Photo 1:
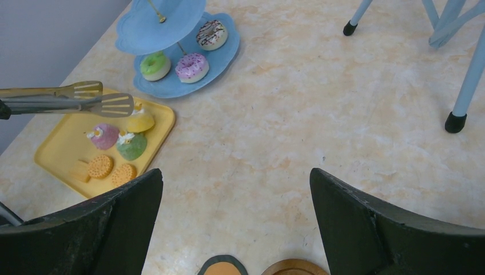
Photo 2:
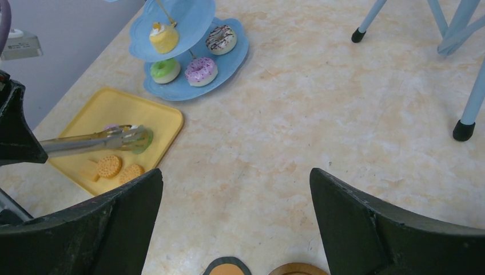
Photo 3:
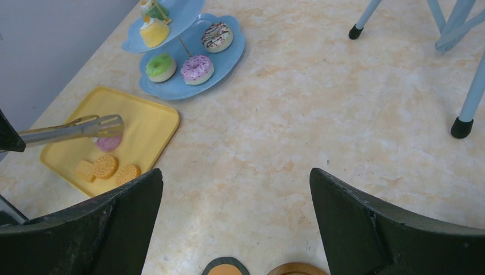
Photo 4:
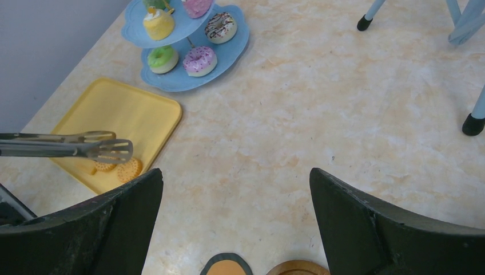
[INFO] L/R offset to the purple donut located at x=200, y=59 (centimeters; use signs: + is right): -7.9
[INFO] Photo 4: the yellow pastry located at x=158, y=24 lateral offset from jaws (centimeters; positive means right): -14.3
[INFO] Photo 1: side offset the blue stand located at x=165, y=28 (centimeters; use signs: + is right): -13.9
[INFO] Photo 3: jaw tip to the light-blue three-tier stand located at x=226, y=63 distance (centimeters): 40.5
